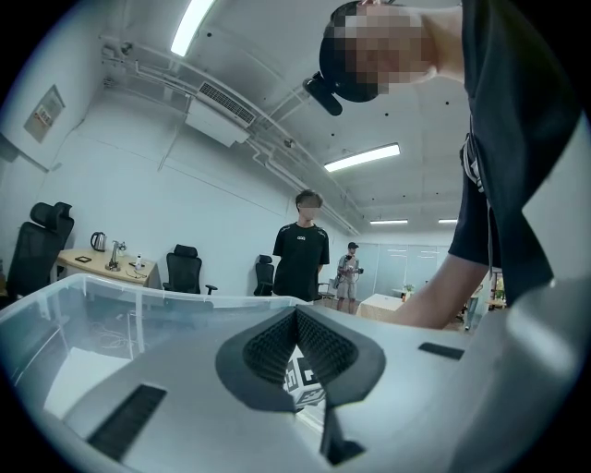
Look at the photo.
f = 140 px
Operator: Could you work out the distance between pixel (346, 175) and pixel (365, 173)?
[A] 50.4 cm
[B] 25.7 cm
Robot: A
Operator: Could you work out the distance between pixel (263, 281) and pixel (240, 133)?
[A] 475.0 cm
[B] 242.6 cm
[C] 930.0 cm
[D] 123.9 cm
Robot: B
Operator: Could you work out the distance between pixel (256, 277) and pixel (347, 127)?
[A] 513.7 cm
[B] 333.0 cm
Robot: B
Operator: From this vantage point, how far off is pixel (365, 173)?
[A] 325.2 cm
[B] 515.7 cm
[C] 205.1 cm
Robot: A
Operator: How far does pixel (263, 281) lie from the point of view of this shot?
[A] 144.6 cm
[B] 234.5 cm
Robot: B
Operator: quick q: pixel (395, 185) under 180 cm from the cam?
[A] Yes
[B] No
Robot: B
